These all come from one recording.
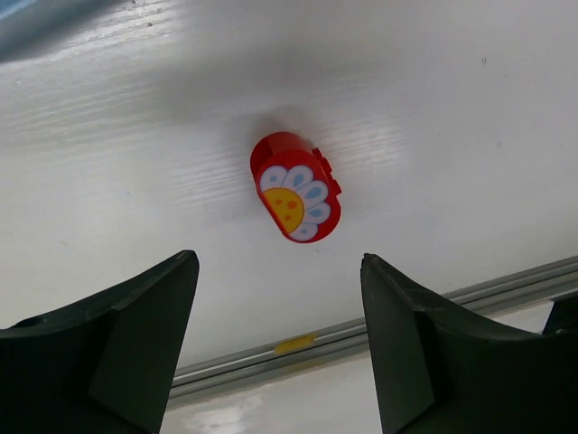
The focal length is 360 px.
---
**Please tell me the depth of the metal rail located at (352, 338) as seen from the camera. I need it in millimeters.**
323 millimetres

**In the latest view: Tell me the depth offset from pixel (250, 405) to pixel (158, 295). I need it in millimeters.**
-228 millimetres

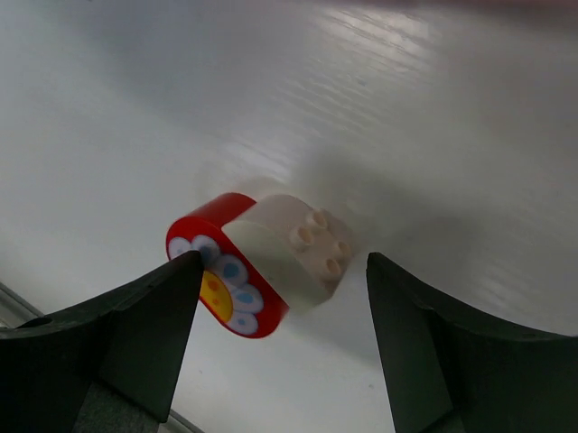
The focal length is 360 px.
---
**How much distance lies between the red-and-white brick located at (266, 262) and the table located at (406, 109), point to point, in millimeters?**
77 millimetres

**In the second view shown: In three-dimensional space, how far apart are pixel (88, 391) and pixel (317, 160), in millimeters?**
108 millimetres

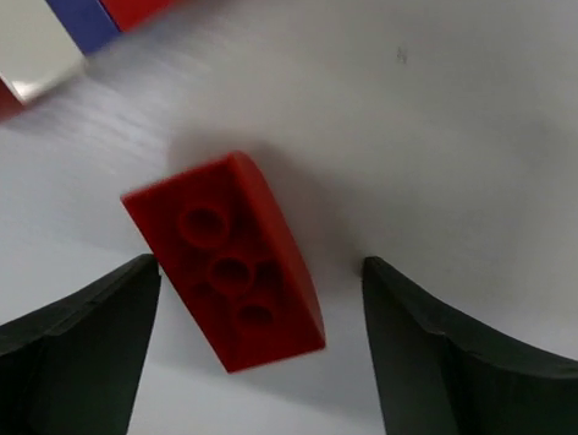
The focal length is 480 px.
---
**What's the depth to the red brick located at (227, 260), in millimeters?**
129 millimetres

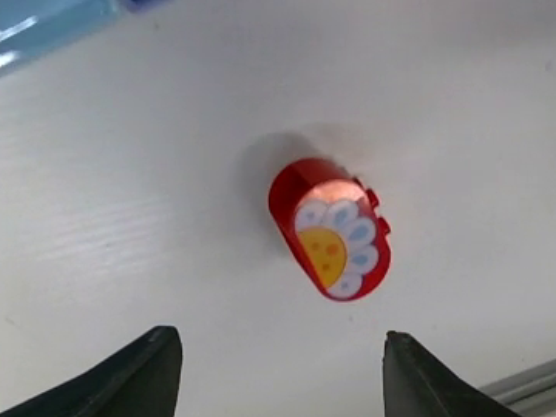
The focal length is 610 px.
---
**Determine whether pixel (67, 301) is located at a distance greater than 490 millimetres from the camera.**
no

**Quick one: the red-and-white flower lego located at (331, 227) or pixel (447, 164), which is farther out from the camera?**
pixel (447, 164)

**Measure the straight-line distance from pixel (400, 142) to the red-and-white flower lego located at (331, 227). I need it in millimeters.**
62 millimetres

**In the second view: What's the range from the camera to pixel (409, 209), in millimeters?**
140 millimetres

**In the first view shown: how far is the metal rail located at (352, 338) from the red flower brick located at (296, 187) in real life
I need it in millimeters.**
186 millimetres

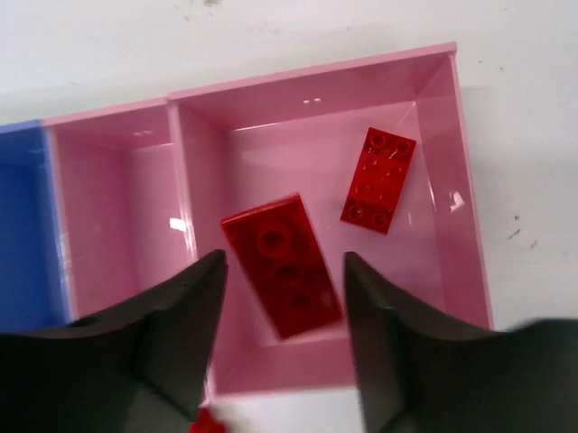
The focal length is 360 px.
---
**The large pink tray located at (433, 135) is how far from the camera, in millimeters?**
216 millimetres

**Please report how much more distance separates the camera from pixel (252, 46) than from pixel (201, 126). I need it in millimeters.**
37 millimetres

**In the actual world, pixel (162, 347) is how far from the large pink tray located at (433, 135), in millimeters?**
194 millimetres

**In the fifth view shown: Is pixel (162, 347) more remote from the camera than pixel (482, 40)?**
no

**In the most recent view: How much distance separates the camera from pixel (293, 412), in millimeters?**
255 millimetres

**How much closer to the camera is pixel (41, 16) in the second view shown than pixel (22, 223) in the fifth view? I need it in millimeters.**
81 millimetres

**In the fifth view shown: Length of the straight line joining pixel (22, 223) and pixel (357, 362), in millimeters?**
264 millimetres

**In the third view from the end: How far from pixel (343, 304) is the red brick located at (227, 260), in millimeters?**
47 millimetres

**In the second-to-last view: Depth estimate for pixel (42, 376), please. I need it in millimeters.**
279 millimetres

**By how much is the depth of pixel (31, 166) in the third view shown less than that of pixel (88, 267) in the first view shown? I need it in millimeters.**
90 millimetres

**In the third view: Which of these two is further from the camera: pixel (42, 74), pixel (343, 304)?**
pixel (343, 304)

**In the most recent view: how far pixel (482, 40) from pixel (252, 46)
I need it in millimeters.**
160 millimetres

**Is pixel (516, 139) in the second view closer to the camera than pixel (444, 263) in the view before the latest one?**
yes

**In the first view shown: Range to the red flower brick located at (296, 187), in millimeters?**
196 millimetres

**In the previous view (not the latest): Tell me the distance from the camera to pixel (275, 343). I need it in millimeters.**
313 millimetres

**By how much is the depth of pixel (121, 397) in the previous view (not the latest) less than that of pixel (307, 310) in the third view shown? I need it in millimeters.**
30 millimetres

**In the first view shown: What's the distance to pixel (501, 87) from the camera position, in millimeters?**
224 millimetres

